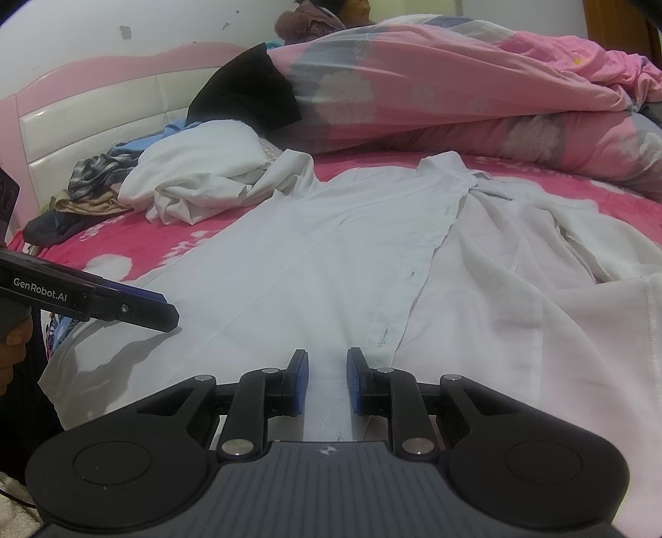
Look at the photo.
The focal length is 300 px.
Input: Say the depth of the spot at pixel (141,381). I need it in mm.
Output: Somewhere near 157 millimetres.
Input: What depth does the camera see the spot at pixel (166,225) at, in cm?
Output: 38.4 centimetres, roughly.
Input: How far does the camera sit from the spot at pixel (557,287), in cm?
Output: Depth: 17.3 centimetres.
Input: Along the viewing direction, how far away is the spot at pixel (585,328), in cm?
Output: 12.8 centimetres from the camera.
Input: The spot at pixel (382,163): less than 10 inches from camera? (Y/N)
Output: N
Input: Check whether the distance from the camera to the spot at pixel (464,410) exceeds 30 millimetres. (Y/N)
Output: Y
